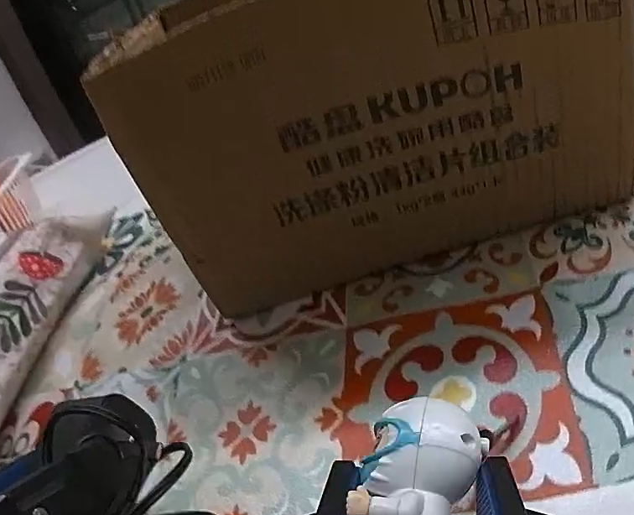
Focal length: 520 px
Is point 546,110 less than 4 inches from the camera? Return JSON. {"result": false}
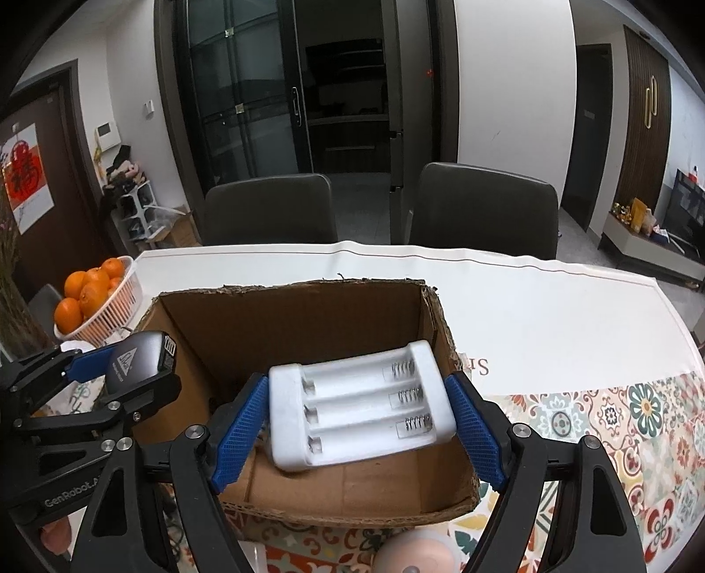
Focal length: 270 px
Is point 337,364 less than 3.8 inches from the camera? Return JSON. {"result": false}
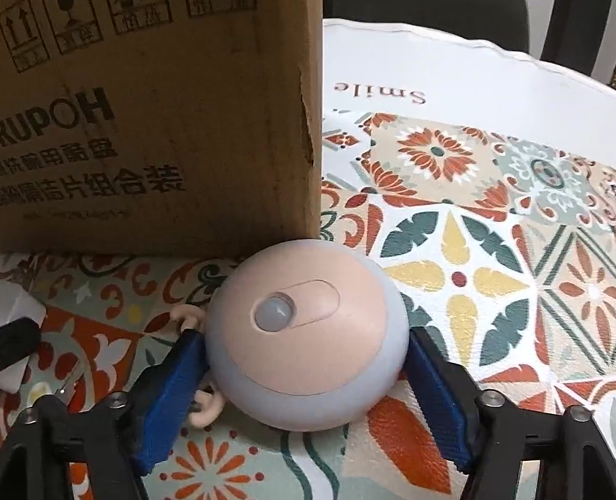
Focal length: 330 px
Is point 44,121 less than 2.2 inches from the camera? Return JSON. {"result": false}
